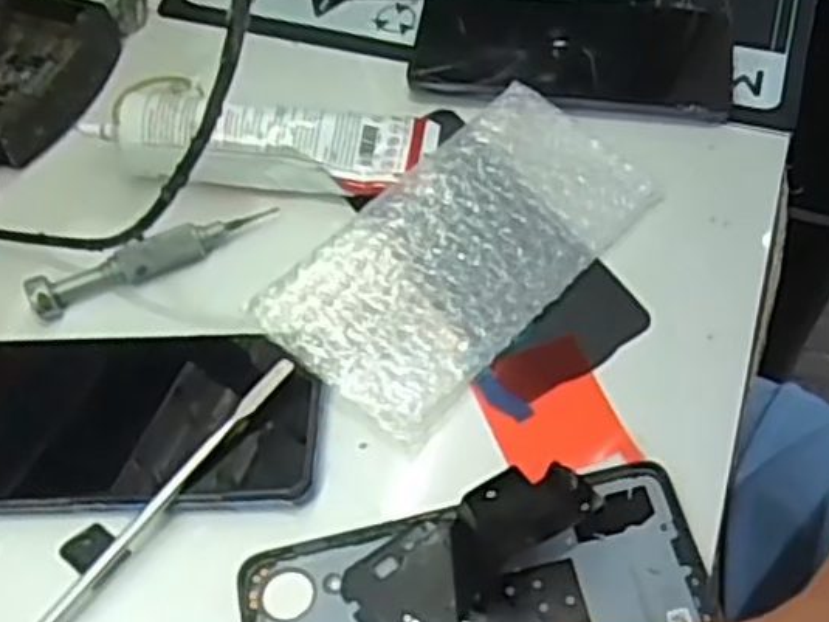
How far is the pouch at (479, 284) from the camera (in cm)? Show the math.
Opposite edges: (580, 123), (323, 382)
Physical size across the view ~ 15.8 cm
Size in pixels = sqrt((580 - 323)**2 + (382 - 123)**2) = 365 px
Focal length ~ 990 px
Depth = focal length * physical size / size in pixels = 990 * 15.8 / 365 = 42.9 cm
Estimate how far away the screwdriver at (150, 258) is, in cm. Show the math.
Opposite edges: (27, 301), (277, 211)
Physical size across the view ~ 11.4 cm
Size in pixels = sqrt((277 - 27)**2 + (301 - 211)**2) = 266 px
Depth = focal length * physical size / size in pixels = 990 * 11.4 / 266 = 42.4 cm
